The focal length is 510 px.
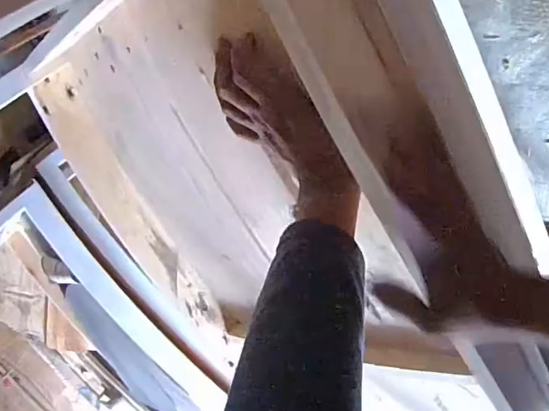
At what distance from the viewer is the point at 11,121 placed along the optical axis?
245.0cm

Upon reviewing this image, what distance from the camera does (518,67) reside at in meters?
1.07

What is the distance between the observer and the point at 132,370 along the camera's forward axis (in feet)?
5.49

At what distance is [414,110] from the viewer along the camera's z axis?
14.45 inches

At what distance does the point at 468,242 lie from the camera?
38.1 cm

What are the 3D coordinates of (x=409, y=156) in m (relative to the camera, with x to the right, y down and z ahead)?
(0.101, -0.037, 0.373)

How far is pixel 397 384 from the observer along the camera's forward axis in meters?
0.74

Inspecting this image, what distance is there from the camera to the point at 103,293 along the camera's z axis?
1.36 metres

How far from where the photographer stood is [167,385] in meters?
1.53

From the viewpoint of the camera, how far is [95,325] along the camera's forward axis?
1.61 m
